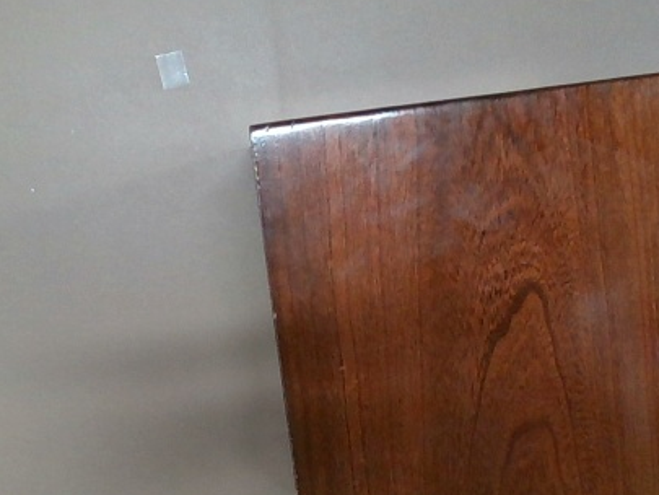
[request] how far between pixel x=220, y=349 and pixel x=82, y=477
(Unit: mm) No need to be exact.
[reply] Around 188 mm
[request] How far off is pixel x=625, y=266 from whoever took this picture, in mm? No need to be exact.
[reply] Around 403 mm
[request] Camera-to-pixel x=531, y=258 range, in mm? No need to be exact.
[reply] Around 394 mm
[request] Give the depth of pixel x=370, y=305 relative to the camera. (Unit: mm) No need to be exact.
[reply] Around 384 mm
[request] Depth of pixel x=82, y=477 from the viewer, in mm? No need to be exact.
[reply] Around 578 mm
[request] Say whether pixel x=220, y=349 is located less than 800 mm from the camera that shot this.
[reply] Yes
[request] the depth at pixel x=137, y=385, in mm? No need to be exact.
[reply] Around 577 mm
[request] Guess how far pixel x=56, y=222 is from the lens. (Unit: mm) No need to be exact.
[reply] Around 554 mm
